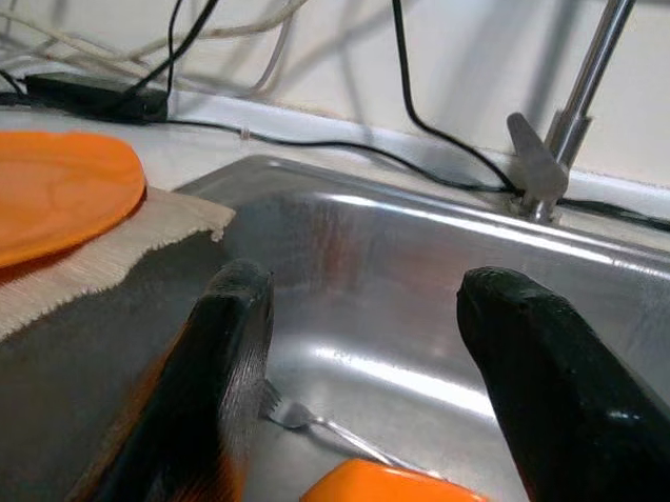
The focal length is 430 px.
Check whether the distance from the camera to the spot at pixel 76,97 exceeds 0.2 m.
yes
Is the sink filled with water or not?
Not filled with water
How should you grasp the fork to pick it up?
Pinch it gently by the handle, away from the tines
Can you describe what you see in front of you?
Your two dark gripper fingers are reaching over a stainless steel sink with a fork and part of an orange object in it. To the left, another orange item rests on a beige cloth or mat with a frayed edge. Behind the sink there is a metal faucet, and several cables and a black box lie along the white wall.
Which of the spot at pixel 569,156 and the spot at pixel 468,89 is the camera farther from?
spot at pixel 468,89
